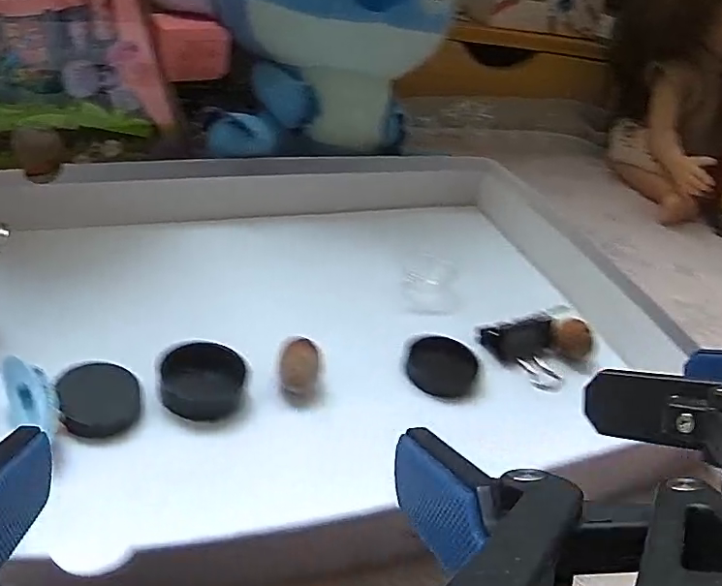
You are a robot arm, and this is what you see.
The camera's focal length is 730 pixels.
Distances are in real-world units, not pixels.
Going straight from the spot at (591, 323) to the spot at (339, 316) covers 135 millimeters.
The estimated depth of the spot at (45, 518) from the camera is 201 millimeters.
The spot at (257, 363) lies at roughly 287 millimeters from the camera.
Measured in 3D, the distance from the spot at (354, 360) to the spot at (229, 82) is 195 millimeters.
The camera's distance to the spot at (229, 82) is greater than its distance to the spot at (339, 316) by 78 millimeters.
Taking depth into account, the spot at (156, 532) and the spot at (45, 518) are 35 millimeters apart.
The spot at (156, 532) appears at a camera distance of 209 millimeters.
